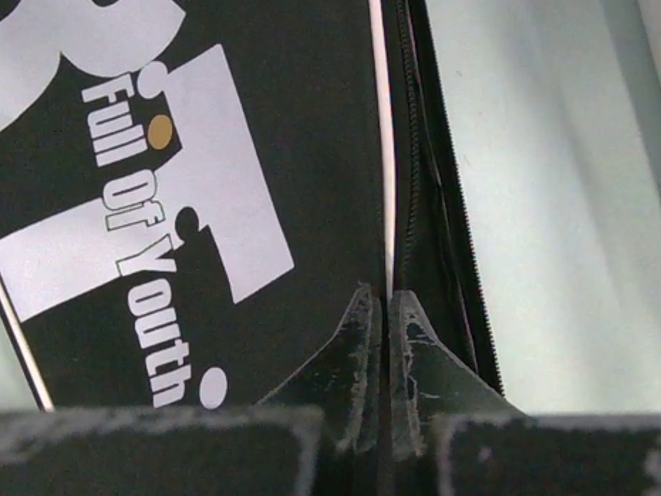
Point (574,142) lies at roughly 27.3cm from the camera.
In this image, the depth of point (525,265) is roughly 27.2cm.
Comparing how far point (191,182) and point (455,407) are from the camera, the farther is point (191,182).
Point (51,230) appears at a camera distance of 24.1cm.
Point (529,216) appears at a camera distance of 27.2cm.
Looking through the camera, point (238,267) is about 24.2cm away.
